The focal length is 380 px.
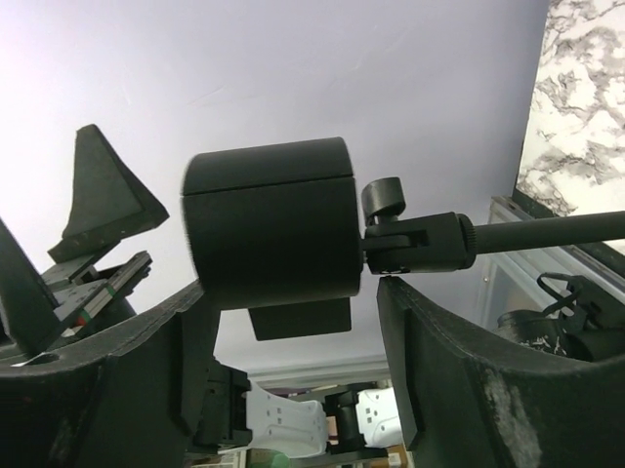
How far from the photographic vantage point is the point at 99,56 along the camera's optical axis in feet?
1.53

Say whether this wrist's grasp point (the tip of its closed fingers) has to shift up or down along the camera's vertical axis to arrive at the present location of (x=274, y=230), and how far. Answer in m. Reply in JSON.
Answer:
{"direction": "up", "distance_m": 0.021}

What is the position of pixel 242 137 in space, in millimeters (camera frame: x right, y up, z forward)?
(-98, 134, 521)

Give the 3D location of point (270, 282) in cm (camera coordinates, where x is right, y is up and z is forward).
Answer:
(-1.2, -1.2, 10.3)

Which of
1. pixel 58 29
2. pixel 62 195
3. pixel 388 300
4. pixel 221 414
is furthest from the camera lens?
pixel 62 195

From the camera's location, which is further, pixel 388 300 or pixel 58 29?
pixel 58 29

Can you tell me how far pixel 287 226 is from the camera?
0.315 ft

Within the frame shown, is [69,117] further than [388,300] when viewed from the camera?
Yes

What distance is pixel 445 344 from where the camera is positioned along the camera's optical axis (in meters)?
0.08

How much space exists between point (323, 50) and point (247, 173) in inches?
17.22

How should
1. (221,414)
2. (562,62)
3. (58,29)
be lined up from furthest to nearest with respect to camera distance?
(58,29) > (562,62) > (221,414)

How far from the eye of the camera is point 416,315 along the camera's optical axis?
10.0cm

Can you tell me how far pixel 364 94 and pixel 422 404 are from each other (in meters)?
0.47

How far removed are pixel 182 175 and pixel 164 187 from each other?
34 millimetres

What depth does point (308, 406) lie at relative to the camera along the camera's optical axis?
1.523ft

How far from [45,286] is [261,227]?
0.488 feet

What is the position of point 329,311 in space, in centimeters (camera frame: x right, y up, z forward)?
(0.6, -2.9, 14.6)

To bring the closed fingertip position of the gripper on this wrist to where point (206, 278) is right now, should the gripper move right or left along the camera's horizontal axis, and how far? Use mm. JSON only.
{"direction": "left", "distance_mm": 23}

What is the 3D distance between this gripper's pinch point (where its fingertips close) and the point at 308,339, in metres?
0.58

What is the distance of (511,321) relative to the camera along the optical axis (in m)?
0.33

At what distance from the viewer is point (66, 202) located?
0.55 meters

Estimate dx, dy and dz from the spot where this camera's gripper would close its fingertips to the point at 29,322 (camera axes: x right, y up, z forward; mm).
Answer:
(-124, -20, 23)

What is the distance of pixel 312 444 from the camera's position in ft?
1.48

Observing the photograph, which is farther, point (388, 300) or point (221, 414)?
point (221, 414)

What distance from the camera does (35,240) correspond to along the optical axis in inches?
22.81

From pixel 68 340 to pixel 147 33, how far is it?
405 millimetres

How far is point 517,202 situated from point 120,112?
552 millimetres
